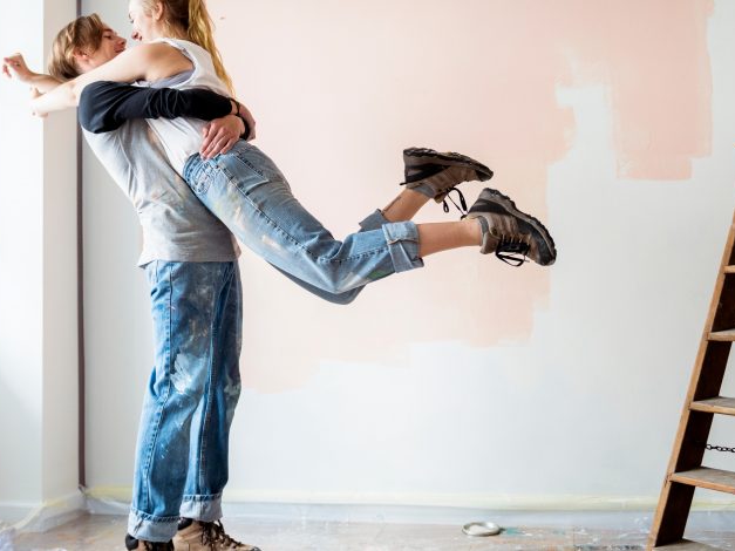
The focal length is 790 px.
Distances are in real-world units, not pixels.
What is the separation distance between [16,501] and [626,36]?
2743mm

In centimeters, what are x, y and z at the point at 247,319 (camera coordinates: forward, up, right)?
(298, -17, -45)

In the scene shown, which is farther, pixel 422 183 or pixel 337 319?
pixel 337 319

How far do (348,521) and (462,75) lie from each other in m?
1.67

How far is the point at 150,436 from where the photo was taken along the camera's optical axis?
6.30 ft

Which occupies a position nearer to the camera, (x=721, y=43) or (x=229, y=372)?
(x=229, y=372)

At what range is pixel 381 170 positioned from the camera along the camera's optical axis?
2.91m

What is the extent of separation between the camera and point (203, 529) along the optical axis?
2083mm

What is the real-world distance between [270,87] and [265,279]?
2.41 feet

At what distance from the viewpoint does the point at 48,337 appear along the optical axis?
2.91 metres

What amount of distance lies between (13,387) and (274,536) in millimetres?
1099

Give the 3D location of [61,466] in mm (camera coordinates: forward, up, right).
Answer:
(2967, -713, -1145)

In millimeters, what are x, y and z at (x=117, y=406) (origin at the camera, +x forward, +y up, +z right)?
(3092, -511, -975)

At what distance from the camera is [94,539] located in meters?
2.70

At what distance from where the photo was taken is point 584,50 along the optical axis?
2782 millimetres

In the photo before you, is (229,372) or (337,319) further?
(337,319)

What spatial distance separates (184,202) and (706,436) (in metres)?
1.55

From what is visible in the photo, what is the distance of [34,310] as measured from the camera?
2892 millimetres

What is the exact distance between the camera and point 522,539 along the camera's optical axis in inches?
101

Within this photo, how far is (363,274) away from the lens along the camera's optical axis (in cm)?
177

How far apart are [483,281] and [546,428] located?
56 cm
